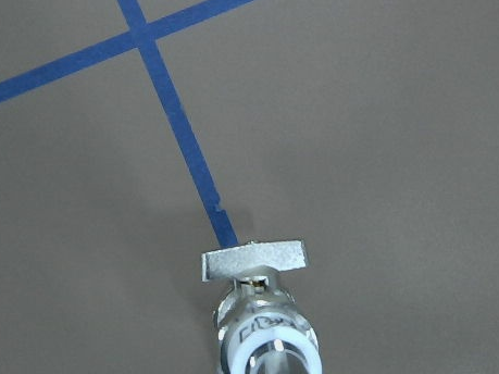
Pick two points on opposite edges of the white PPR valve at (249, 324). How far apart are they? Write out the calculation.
True span: about 3.7 cm
Opposite edges: (216, 329), (303, 316)
Apparent span = sqrt((303 - 216)^2 + (329 - 316)^2) = 88 px
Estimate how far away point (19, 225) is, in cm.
26.7
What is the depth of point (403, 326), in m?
0.281
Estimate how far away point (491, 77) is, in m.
0.288
